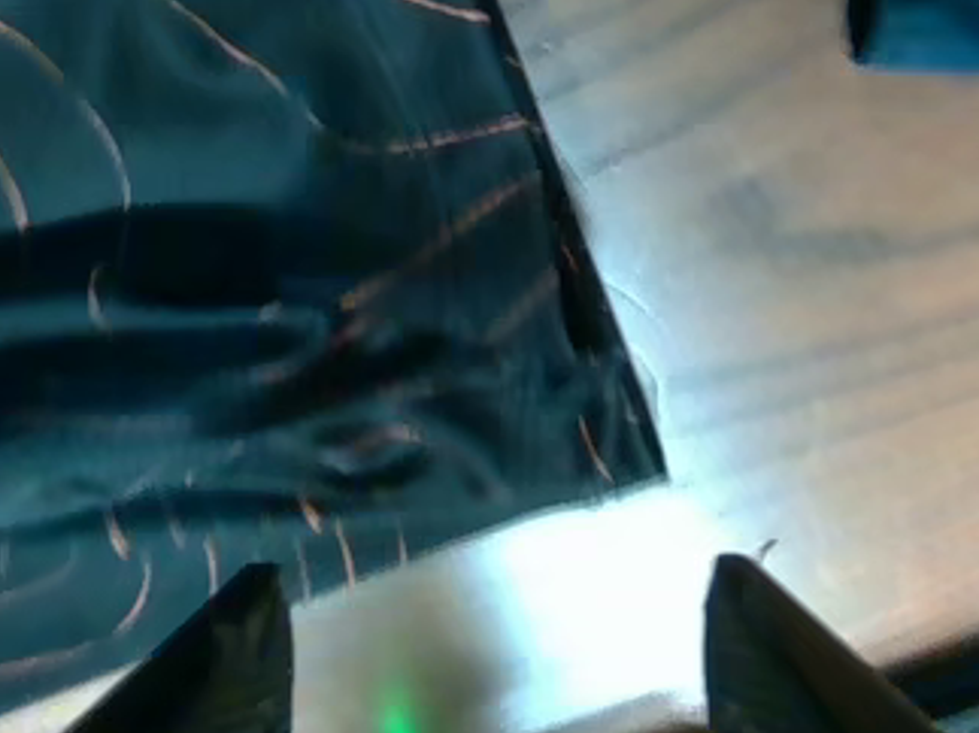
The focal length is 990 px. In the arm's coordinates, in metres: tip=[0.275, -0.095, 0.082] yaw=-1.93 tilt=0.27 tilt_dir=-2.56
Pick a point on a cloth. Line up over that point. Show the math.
Cloth: at (65, 295)
Going straight down, the gripper lands at: (375, 179)
Gap right in the picture ≈ -0.057 m
Gap up in the picture ≈ -0.018 m
Picture right, in the arm's axes = (cos(yaw), sin(yaw)) = (cos(-1.93), sin(-1.93)) = (-0.352, -0.936)
Picture up, in the arm's axes = (-sin(yaw), cos(yaw)) = (0.936, -0.352)
Move = gap right * picture right + gap up * picture up = -0.057 * (-0.352, -0.936) + (-0.018) * (0.936, -0.352) = (0.003, 0.060) m
New position = tip + move = (0.275, -0.095) + (0.003, 0.060) = (0.278, -0.035) m
Distance to move = sqrt(0.003^2 + 0.060^2) = 0.060 m
Already lined up (within 0.02 m)? 0.060 >= 0.02, so no
